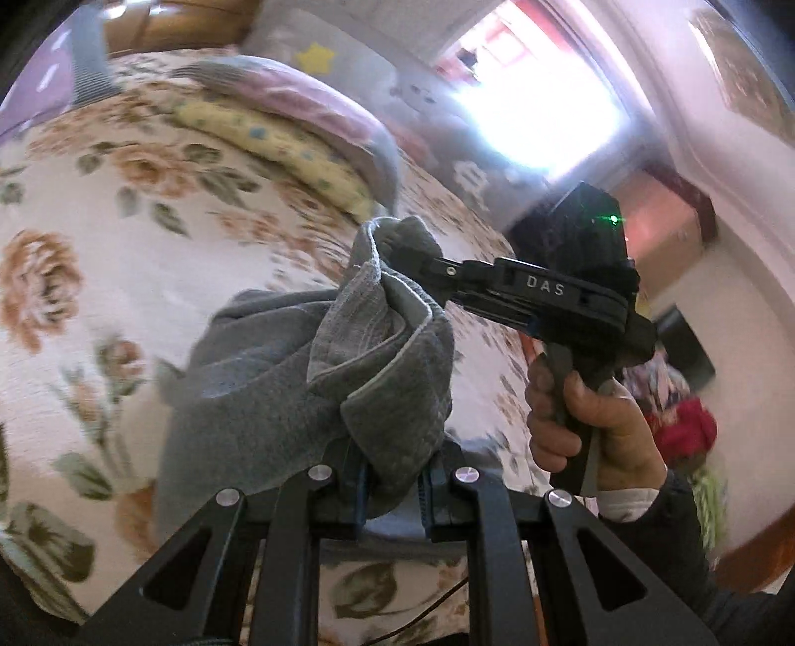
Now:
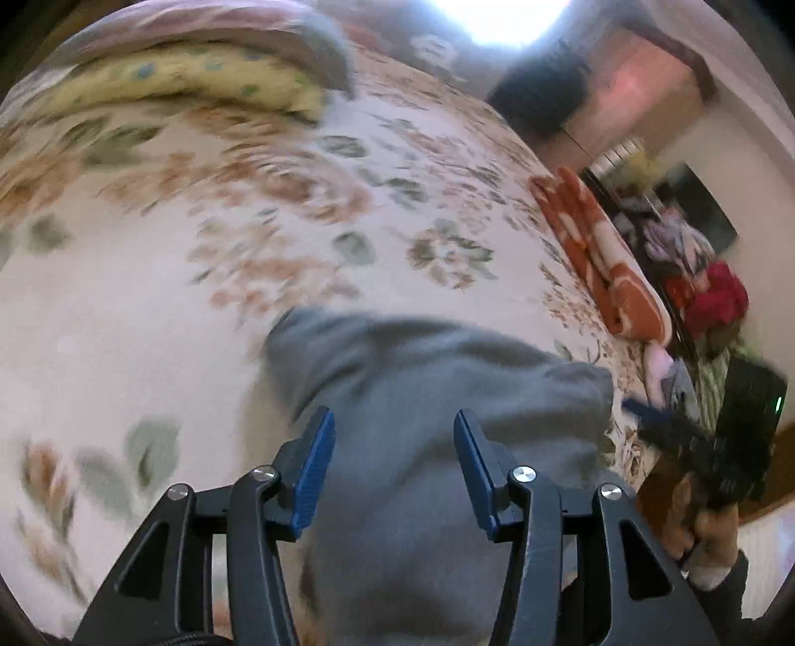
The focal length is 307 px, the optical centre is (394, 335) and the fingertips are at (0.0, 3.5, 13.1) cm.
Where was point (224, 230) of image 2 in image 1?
[289, 280]
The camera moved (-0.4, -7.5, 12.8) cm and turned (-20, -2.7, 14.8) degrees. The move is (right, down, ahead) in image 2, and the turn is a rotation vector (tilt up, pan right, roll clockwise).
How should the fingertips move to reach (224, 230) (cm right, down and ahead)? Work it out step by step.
Same point in image 1: (289, 280)
Lens distortion: too large to triangulate
Estimated depth ≈ 22.9 cm
Right of the camera ≈ -14.9 cm
Down from the camera ≈ -9.2 cm
Offset = (right, down, depth) − fingertips = (-14.9, -9.2, 22.9) − (0.0, 3.5, 13.1) = (-14.9, -12.7, 9.8) cm
Between the fingers? no
